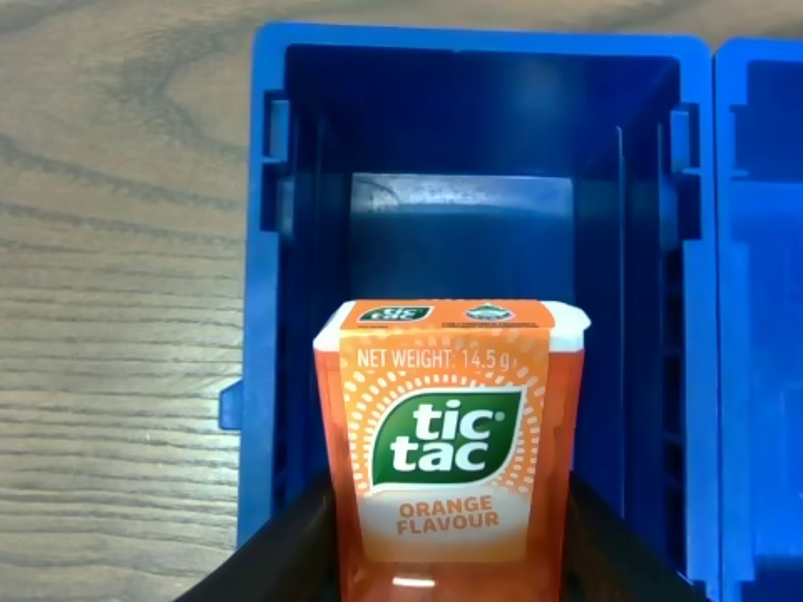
Which of the blue tray at pixel (x=260, y=301) and the orange box at pixel (x=455, y=438) has the smaller distance to the fingertips?

the orange box

